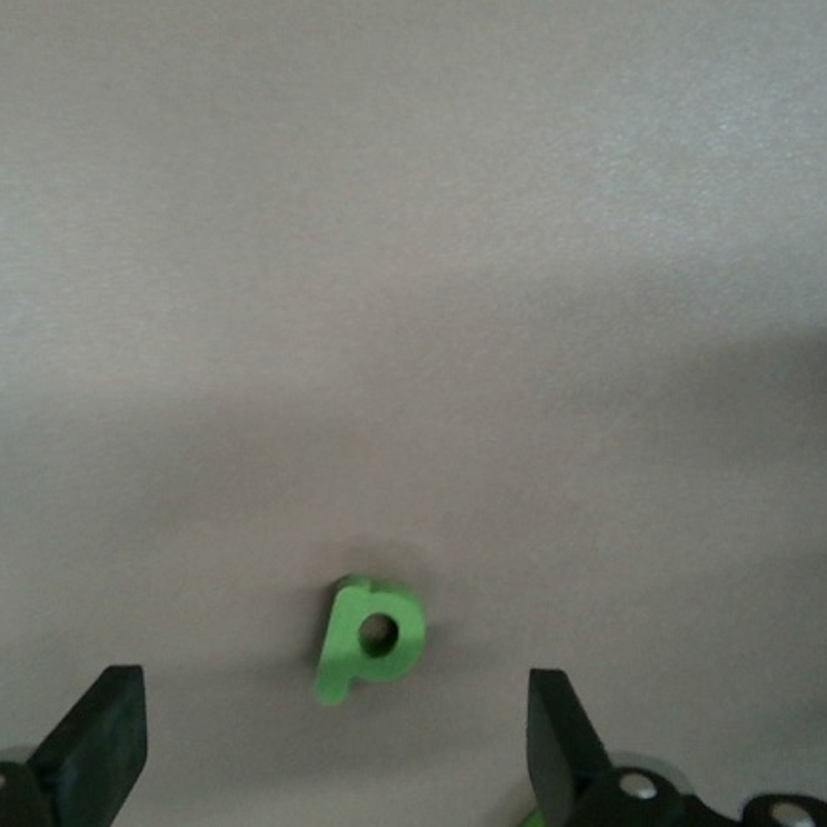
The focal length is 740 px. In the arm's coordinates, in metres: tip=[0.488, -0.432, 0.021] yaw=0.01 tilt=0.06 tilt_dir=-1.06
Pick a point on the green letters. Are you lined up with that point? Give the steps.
Green letters: pixel (370, 637)
Where the gripper would land: (338, 673)
Offset right in the picture ≈ 0.009 m
Offset up in the picture ≈ 0.007 m
Picture right, in the arm's axes = (cos(yaw), sin(yaw)) = (cos(0.01), sin(0.01)) = (1.000, 0.010)
Picture up, in the arm's axes = (-sin(yaw), cos(yaw)) = (-0.010, 1.000)
Move = offset right · picture right + offset up · picture up = 0.009 · (1.000, 0.010) + 0.007 · (-0.010, 1.000) = (0.009, 0.007) m
Goal = tip + move = (0.488, -0.432) + (0.009, 0.007) = (0.497, -0.425) m
Length of the move = √(0.009² + 0.007²) = 0.011 m
Lined up (within 0.02 m)? 0.011 < 0.02, so yes
